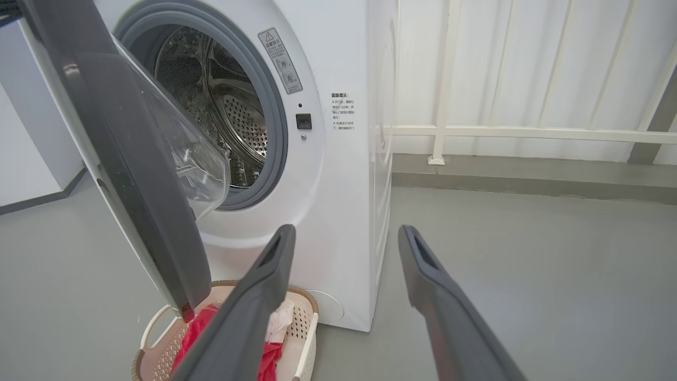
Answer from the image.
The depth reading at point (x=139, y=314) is 26.8 in.
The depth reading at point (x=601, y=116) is 41.7 in.
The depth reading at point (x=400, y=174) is 47.2 in.
